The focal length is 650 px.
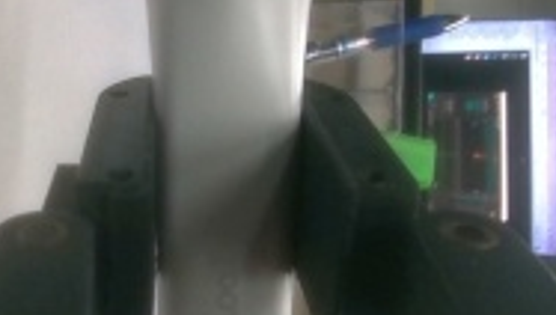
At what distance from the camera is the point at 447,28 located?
0.342 m

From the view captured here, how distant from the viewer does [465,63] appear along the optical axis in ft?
7.661

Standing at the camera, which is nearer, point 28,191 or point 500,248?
point 500,248

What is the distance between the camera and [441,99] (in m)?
2.352

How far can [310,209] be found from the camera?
0.086 m

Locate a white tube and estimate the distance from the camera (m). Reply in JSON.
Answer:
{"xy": [227, 99], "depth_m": 0.080}

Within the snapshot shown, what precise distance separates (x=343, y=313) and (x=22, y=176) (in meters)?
0.123

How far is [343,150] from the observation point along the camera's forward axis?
8.0cm

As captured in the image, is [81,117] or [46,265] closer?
[46,265]

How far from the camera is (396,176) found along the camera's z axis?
0.075 m

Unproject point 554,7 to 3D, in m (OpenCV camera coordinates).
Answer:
(1.670, -0.937, 4.238)

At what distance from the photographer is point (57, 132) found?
0.623 ft

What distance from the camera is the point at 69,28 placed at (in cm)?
19.4

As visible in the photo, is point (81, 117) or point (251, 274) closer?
point (251, 274)

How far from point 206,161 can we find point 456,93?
7.705 ft

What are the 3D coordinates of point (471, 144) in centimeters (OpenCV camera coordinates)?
(63.6, -5.4, 233.8)

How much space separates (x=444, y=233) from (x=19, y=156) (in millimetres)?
131
